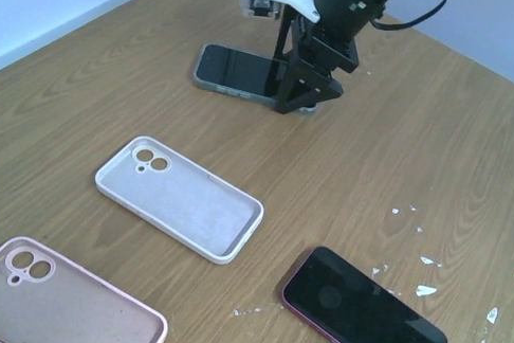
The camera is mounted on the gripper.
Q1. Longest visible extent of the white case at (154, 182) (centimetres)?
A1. 15.4 centimetres

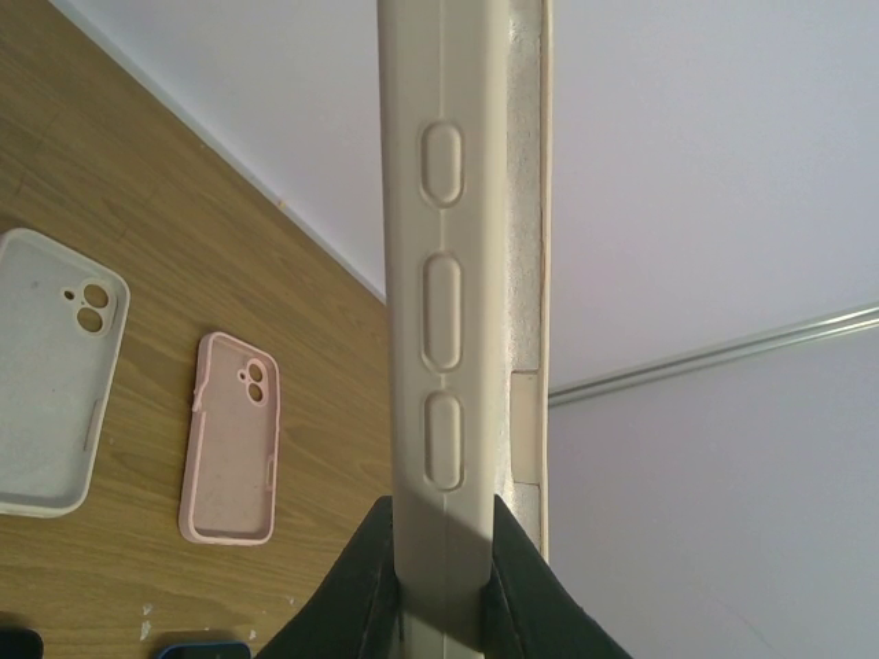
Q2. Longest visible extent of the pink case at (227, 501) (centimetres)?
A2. 15.2 centimetres

